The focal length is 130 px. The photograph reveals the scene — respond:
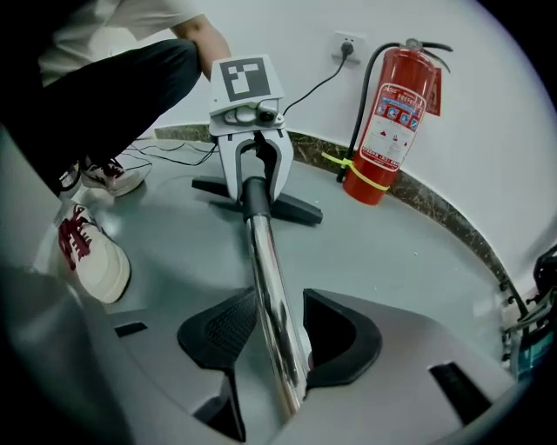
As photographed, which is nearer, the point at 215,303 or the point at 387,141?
the point at 215,303

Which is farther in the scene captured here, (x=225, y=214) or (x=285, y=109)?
(x=285, y=109)

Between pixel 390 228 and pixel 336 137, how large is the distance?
13.08 inches

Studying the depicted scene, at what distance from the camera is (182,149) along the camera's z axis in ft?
1.64

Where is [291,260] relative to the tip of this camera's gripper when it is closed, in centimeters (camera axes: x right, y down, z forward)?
(2.7, 0.8, 10.6)

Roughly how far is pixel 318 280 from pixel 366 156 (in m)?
0.32

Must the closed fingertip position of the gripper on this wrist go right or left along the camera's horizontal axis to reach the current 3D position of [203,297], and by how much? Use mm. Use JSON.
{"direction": "left", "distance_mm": 102}

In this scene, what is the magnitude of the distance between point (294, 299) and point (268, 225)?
0.11 metres

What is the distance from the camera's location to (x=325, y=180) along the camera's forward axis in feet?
1.33

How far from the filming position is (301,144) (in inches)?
16.86

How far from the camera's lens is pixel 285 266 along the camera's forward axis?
204mm

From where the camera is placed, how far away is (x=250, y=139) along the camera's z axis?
0.17 m

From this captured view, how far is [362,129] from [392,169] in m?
0.17

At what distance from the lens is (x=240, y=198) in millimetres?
190

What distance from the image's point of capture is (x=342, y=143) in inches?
15.03

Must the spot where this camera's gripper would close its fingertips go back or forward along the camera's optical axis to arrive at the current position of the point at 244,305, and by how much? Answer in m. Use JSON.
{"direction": "back", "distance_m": 0.027}

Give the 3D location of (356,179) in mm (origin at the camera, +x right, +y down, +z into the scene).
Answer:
(218, -127, 334)

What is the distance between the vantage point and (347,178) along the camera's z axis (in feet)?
1.21

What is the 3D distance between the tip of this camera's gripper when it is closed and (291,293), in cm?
8.9

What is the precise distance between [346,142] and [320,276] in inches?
16.98

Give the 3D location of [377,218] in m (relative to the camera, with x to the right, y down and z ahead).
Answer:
(0.265, -0.014, 0.311)

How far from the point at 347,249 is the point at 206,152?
2.016ft

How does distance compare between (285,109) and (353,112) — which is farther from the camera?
(285,109)

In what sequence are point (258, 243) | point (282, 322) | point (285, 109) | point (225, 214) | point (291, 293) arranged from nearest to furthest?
point (282, 322), point (258, 243), point (291, 293), point (225, 214), point (285, 109)

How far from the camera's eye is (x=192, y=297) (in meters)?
0.15

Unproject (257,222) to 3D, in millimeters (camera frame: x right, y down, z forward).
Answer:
(-29, -2, 165)

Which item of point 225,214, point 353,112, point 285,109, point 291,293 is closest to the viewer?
point 291,293
